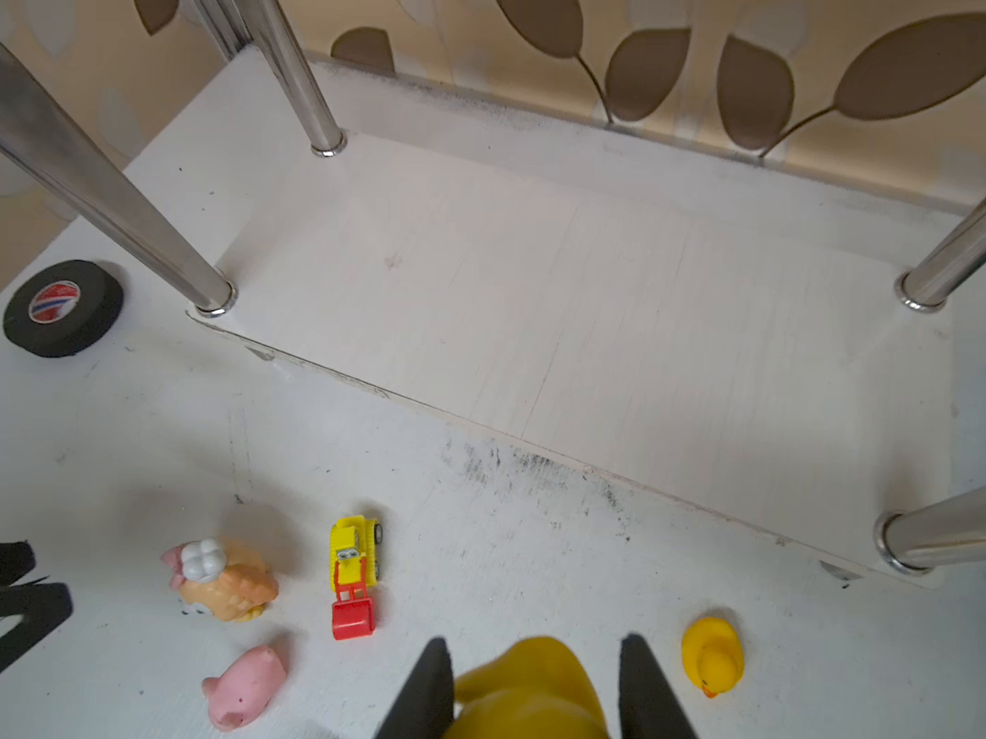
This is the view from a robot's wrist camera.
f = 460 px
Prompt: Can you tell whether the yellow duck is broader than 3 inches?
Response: No

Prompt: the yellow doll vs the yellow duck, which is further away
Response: The yellow duck sits farther back.

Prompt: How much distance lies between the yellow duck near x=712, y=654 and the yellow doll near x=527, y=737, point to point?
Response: Looks like 9.1 inches.

